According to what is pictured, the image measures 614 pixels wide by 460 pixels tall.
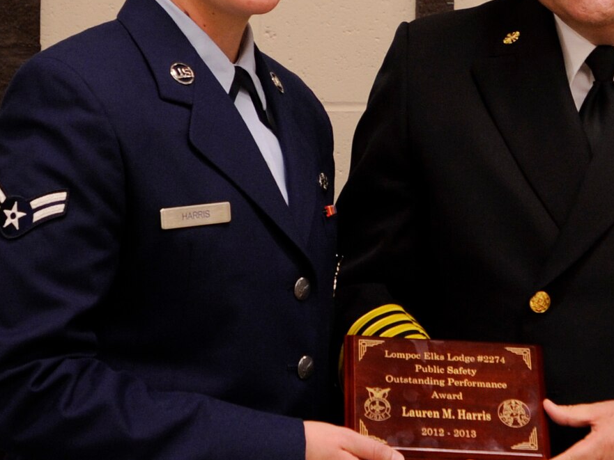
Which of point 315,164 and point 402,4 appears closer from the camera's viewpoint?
point 315,164

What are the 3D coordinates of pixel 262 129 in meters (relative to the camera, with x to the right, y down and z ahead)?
(-0.06, -0.12, 1.56)

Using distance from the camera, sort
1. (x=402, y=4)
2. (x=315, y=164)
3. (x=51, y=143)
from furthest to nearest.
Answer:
(x=402, y=4) → (x=315, y=164) → (x=51, y=143)

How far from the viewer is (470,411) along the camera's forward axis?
145cm

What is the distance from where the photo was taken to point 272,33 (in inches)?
91.6

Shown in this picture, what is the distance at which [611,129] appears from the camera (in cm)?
157

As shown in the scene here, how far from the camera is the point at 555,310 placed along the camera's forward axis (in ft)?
5.11

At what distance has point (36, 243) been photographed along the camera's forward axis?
52.0 inches

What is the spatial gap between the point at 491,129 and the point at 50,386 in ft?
2.23

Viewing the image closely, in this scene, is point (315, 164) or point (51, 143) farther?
point (315, 164)

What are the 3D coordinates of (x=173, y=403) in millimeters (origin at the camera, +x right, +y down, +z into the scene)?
(-143, 188, 1362)

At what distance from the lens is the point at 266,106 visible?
158 cm

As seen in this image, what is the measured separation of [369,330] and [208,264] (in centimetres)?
31

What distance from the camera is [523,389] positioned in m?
1.47

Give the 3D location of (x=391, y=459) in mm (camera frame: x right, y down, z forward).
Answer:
(94, 255, 1405)

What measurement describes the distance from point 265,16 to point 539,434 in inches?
44.5

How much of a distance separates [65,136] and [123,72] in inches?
4.5

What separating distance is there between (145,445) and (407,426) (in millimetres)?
309

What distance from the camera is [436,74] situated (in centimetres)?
173

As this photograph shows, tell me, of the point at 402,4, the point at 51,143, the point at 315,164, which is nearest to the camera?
the point at 51,143

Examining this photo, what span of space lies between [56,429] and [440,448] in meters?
0.43

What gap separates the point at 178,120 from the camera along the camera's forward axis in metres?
1.42
